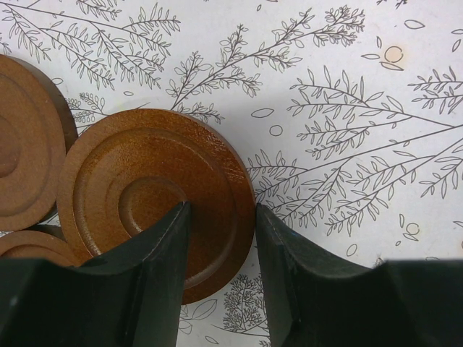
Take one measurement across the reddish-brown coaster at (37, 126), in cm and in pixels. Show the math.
Physical size ≈ 9.0 cm
Opposite edges: (38, 70), (38, 221)
Size in the image = 221 - 70 = 151 px
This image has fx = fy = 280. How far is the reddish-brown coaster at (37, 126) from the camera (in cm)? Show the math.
Distance from the camera = focal length × physical size / size in the image = 280 × 9.0 / 151 = 16.7 cm
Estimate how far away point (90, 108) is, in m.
0.164
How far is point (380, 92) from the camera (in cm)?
13.1
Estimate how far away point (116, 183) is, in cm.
15.4
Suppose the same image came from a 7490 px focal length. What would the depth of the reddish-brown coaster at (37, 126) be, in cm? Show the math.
Distance from the camera = focal length × physical size / size in the image = 7490 × 9.0 / 151 = 446.4 cm
